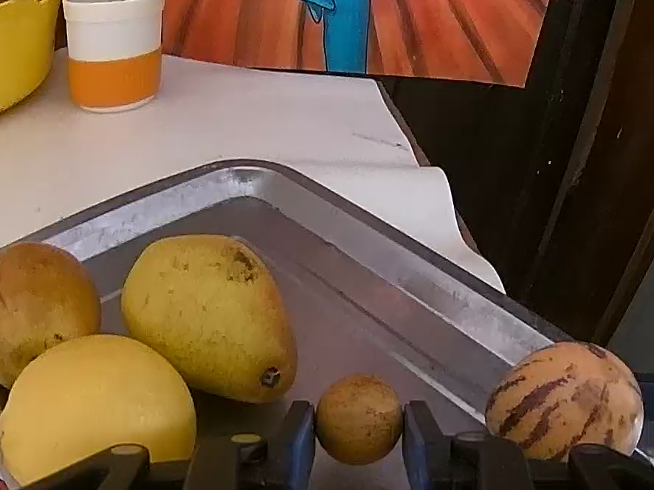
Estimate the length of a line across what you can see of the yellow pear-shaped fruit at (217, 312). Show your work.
Physical size ≈ 6.8 cm
Edge pixels: (143, 249), (294, 378)
Size in the image = sqrt((294 - 143)^2 + (378 - 249)^2) = 199 px
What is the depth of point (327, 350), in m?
0.217
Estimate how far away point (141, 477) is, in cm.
8.6
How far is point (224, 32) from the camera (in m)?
0.691
